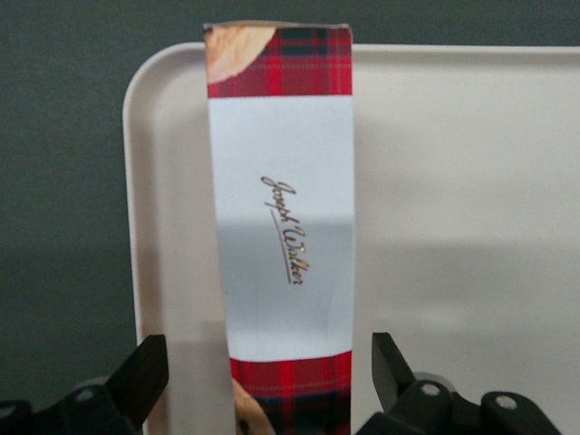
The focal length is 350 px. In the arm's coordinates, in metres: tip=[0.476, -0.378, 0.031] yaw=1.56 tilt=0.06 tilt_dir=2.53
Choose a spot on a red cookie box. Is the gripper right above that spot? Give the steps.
Red cookie box: at (281, 227)
Spot straight below the gripper: (266, 334)
Gap right in the image ≈ 0.007 m
Gap up in the image ≈ 0.058 m
Image right, in the arm's axes = (cos(yaw), sin(yaw)) = (cos(1.56), sin(1.56)) = (0.011, 1.000)
Image up, in the arm's axes = (-sin(yaw), cos(yaw)) = (-1.000, 0.011)
Move = gap right × image right + gap up × image up = 0.007 × (0.011, 1.000) + 0.058 × (-1.000, 0.011) = (-0.058, 0.008) m
Goal = tip + move = (0.476, -0.378) + (-0.058, 0.008) = (0.418, -0.370) m
Length of the move = √((-0.058)² + 0.008²) = 0.059 m
Lined up (within 0.02 m)? 0.059 ≥ 0.02, so no
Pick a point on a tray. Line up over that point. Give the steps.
Tray: at (472, 227)
Spot straight below the gripper: (266, 334)
Gap right in the image ≈ 0.109 m
Gap up in the image ≈ 0.045 m
Image right, in the arm's axes = (cos(yaw), sin(yaw)) = (cos(1.56), sin(1.56)) = (0.011, 1.000)
Image up, in the arm's axes = (-sin(yaw), cos(yaw)) = (-1.000, 0.011)
Move = gap right × image right + gap up × image up = 0.109 × (0.011, 1.000) + 0.045 × (-1.000, 0.011) = (-0.044, 0.109) m
Goal = tip + move = (0.476, -0.378) + (-0.044, 0.109) = (0.432, -0.269) m
Length of the move = √((-0.044)² + 0.109²) = 0.118 m
Lined up to begin with (within 0.02 m)? 0.118 ≥ 0.02, so no
